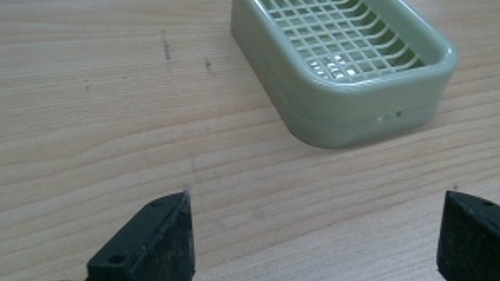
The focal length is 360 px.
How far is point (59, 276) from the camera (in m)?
0.129
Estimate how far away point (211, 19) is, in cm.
23.1
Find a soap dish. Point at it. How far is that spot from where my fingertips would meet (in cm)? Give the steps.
Where the fingertips would meet: pixel (310, 218), depth: about 11.4 cm
Soap dish: pixel (352, 61), depth: about 18.9 cm
Ahead = object depth - fingertip depth = 18.9 - 11.4 = 7.5 cm
Right of the fingertips: about 2.8 cm
Down from the fingertips: about -7.7 cm
Straight-line distance = sqrt(ahead^2 + right^2 + down^2) = sqrt(7.5^2 + 2.8^2 + (-7.7)^2) = 11.1 cm
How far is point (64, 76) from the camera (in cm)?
18.9
